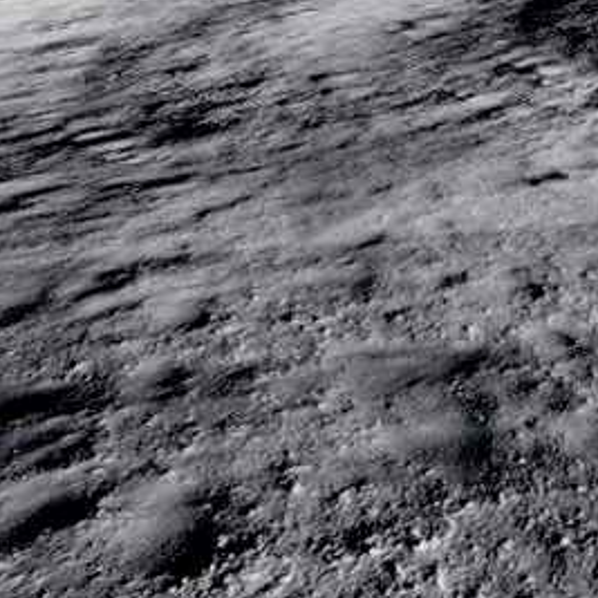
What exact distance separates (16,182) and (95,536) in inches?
459

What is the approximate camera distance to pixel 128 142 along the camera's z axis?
17.8 meters

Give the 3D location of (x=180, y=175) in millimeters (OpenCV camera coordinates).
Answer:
(-2289, -2470, 14819)

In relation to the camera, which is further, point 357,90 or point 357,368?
point 357,90

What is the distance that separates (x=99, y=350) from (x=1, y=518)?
2.96 meters

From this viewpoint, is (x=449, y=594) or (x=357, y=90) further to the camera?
(x=357, y=90)

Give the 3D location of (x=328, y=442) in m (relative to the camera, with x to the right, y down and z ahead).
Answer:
(0.26, 1.13, 5.67)

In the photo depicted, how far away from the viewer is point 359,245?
10669mm

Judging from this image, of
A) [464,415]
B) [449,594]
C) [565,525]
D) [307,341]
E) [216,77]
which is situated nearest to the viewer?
[449,594]

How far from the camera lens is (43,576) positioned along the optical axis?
4300 millimetres

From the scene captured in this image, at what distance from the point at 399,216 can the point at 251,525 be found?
25.6 ft

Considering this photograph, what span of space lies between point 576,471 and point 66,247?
8.35 meters

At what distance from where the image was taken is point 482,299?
28.2 ft

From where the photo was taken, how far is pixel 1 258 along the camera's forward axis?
35.3 ft

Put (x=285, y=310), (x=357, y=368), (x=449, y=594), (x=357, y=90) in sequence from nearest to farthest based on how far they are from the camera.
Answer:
(x=449, y=594)
(x=357, y=368)
(x=285, y=310)
(x=357, y=90)

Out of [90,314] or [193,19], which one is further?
[193,19]

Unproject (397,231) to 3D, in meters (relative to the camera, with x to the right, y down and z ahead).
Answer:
(1.58, -1.05, 11.10)

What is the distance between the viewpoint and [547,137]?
51.0 ft

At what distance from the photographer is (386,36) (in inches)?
1077

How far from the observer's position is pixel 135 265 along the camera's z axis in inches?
404

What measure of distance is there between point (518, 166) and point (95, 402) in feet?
33.0

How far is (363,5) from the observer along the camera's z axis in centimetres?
3276

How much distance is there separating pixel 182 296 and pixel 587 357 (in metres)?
4.84
